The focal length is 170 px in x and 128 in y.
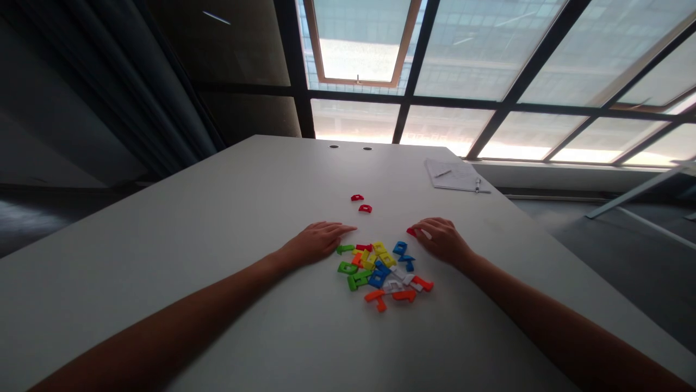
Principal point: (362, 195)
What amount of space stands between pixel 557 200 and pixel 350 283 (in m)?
2.73

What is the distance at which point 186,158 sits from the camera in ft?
4.86

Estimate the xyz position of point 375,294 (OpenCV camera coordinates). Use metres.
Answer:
(0.024, 0.236, 0.305)

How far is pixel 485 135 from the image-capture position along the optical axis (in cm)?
159.8

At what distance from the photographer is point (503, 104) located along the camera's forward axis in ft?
4.43

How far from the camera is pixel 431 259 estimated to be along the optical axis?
375 mm

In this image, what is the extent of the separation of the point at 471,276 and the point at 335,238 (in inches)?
11.53

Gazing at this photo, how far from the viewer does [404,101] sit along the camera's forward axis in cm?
129.8

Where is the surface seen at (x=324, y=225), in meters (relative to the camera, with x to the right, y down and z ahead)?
(-0.091, 0.095, 0.411)

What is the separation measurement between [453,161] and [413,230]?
0.69m

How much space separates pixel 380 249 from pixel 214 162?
3.038 ft

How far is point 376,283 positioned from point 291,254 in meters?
0.18

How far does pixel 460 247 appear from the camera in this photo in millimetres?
347

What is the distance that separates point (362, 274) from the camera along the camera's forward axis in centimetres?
33.2

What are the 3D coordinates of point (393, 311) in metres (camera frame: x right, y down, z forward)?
(0.054, 0.268, 0.294)

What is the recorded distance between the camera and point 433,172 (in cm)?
75.3

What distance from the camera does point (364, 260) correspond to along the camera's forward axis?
1.205 feet
